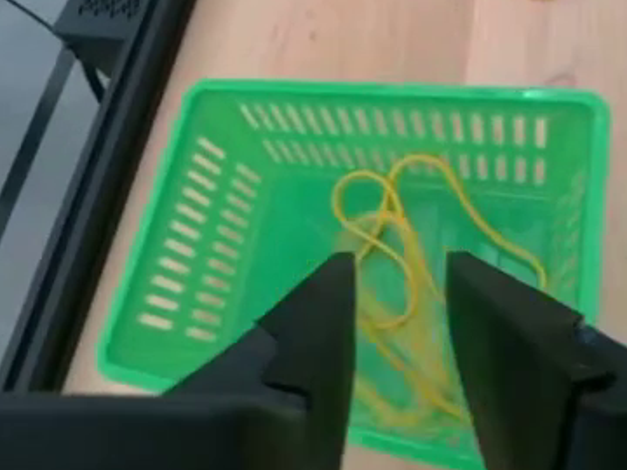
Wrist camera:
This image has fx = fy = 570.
Query: By how much should the gripper move forward to bring its tips level with the black frame rail at x=131, y=131?
Result: 175 mm.
Query: Is the gripper currently to the right of the black frame rail at x=131, y=131, so that it must move left? Yes or no?
Result: Yes.
